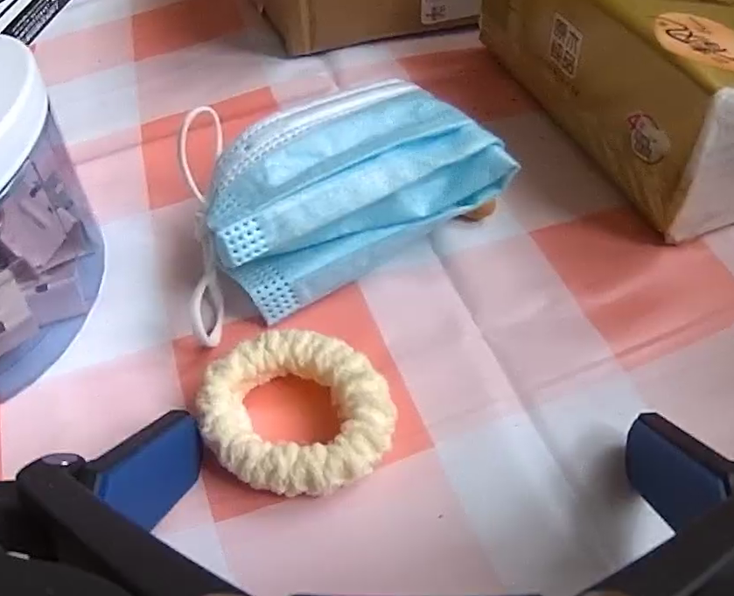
(1) what is distance of the spot at pixel (x=217, y=310) to the camera
Solution: Roughly 179 millimetres
(2) Estimate how far from the lens the spot at pixel (x=237, y=578) is.
Solution: Roughly 134 millimetres
(3) Determine whether the spot at pixel (x=651, y=487) is positioned farther from the camera than the spot at pixel (x=65, y=190). Yes or no?
Solution: No
(4) From this vantage point, how far off is the spot at pixel (x=586, y=108)?
Solution: Roughly 205 millimetres
(5) depth of the spot at pixel (x=236, y=401)
Solution: Roughly 154 millimetres
(6) Quick one: depth of the spot at pixel (x=142, y=36)?
Solution: Roughly 296 millimetres
